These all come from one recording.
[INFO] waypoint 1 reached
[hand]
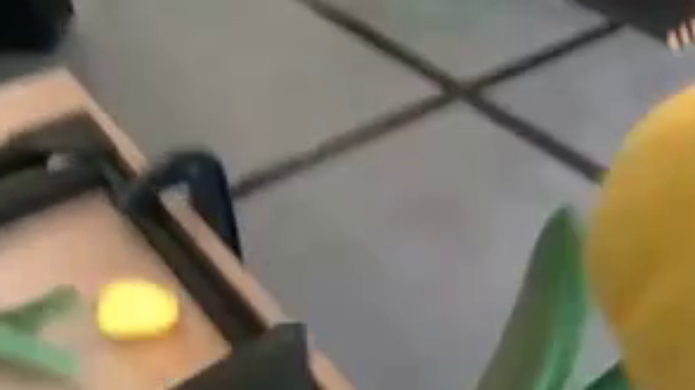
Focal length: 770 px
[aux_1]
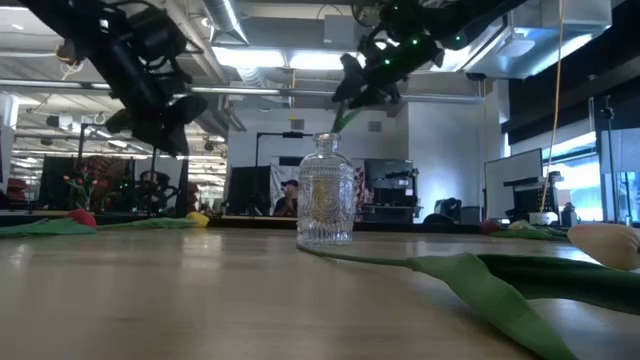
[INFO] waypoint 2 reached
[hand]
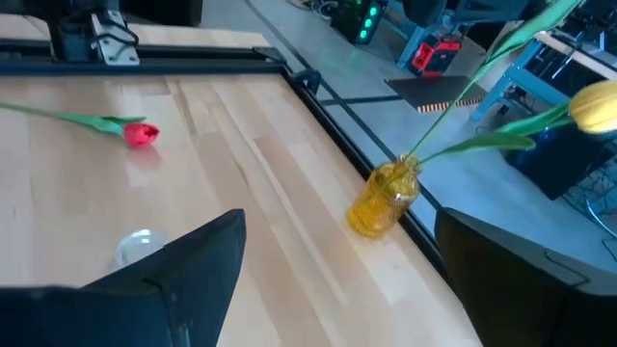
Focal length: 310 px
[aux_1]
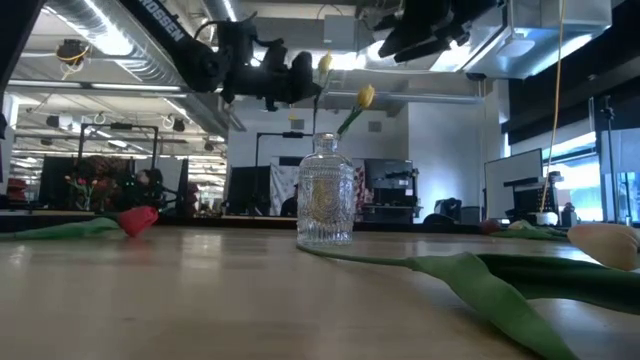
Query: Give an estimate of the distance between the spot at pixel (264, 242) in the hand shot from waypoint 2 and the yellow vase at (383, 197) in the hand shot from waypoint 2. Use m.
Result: 0.16
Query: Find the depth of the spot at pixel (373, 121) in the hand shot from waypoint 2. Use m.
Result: 2.33
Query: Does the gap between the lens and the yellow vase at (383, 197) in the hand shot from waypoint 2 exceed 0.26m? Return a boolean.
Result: True
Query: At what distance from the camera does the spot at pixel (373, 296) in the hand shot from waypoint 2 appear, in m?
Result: 0.38
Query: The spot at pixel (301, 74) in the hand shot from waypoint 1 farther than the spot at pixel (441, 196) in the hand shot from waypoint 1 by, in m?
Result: 0.47
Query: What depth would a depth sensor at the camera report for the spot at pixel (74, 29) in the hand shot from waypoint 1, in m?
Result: 2.63
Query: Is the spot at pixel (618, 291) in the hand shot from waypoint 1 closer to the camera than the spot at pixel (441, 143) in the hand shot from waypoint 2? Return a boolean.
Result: True
